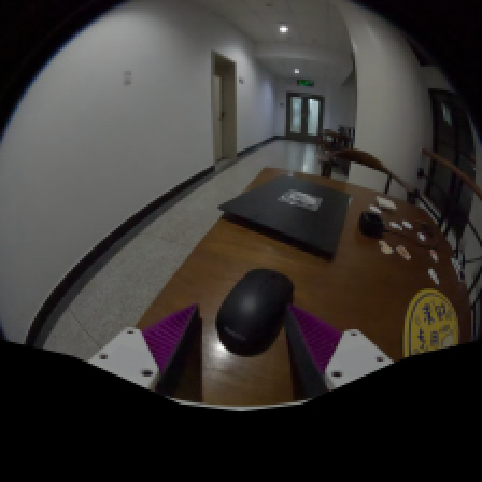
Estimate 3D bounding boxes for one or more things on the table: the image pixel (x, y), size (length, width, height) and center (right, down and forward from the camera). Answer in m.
black computer mouse: [250, 315], [0.076, 0.049, 0.062], [0.014, 0.072, 0.165] m

